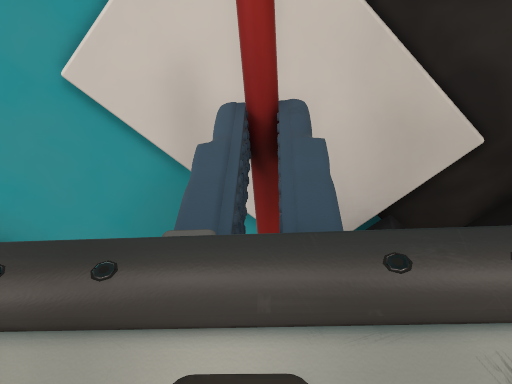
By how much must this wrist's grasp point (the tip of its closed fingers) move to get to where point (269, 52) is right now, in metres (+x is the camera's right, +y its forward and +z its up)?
(0.001, -0.025, 0.019)

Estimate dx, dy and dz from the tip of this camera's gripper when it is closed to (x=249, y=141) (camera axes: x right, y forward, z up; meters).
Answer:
(-0.005, -0.005, -0.007)

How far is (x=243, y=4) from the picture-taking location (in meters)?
0.129

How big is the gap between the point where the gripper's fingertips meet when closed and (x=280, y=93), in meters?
0.063

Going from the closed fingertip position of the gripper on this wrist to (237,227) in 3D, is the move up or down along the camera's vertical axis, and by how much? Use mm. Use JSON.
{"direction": "down", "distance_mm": 35}

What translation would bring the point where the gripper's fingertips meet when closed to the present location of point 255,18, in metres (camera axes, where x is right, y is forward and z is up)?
(-0.003, -0.032, 0.027)

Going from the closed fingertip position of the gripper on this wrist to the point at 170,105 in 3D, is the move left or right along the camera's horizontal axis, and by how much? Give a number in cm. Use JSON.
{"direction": "left", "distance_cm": 4.9}

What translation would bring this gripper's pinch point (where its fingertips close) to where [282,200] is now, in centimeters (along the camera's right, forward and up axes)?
(0.4, -5.4, -2.8)

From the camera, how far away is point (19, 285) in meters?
0.073

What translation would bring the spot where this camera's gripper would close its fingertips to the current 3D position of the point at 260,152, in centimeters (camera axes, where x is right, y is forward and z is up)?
(-0.1, -0.3, -1.1)

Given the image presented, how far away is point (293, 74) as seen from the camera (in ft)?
0.698

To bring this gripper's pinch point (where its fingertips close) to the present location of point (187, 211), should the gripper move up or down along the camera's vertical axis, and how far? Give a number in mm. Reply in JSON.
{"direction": "down", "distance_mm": 31}

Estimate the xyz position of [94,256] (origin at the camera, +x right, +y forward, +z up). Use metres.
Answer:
(-0.029, 0.077, -0.012)

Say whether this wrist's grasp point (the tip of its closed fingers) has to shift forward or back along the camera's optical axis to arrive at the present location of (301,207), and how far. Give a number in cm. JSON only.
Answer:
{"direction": "back", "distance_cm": 5.8}

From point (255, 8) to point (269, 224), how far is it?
0.283ft

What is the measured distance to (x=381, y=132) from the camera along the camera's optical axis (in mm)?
230

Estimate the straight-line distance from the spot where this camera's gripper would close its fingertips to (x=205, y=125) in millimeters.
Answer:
77

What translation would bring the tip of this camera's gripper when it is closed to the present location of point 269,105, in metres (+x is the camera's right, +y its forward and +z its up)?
(0.002, -0.014, 0.004)
